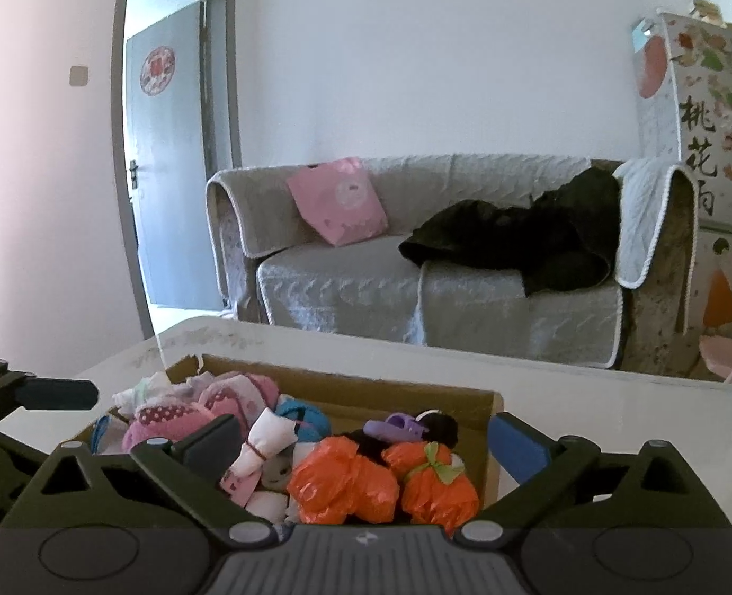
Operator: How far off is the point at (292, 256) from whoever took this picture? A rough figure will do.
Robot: 141 cm
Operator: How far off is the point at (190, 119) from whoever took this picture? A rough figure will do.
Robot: 193 cm
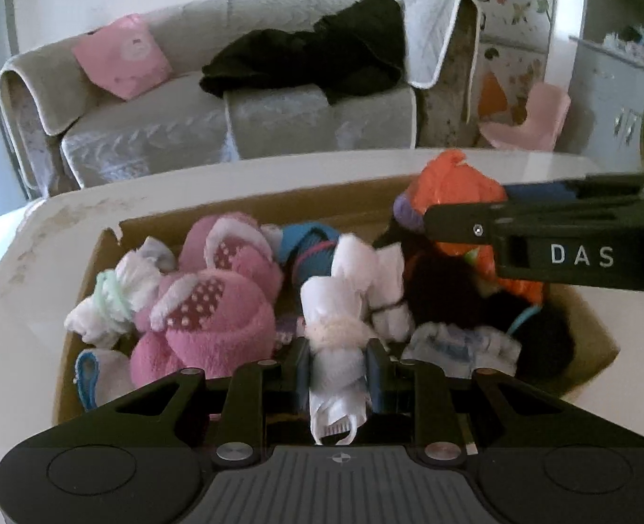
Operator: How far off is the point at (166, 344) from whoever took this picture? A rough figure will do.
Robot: 16 cm
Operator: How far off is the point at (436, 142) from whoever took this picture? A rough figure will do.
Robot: 112 cm
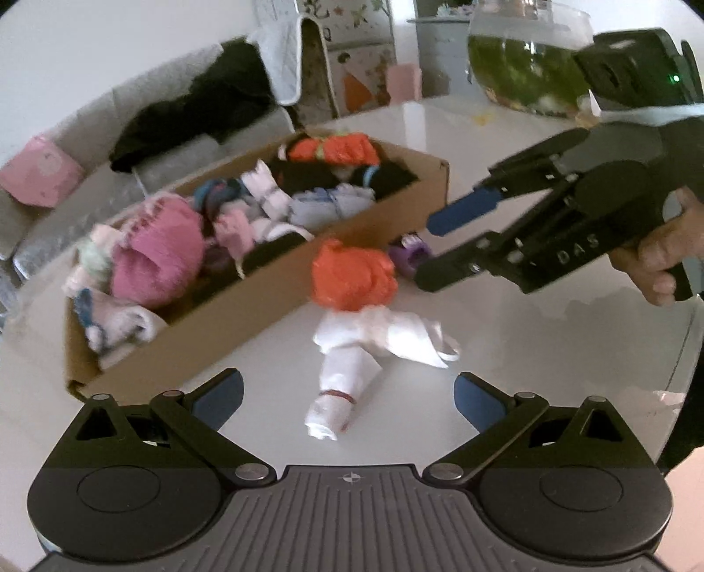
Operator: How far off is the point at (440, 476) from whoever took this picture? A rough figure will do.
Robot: 6 cm
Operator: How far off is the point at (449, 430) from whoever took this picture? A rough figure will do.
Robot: 15 cm
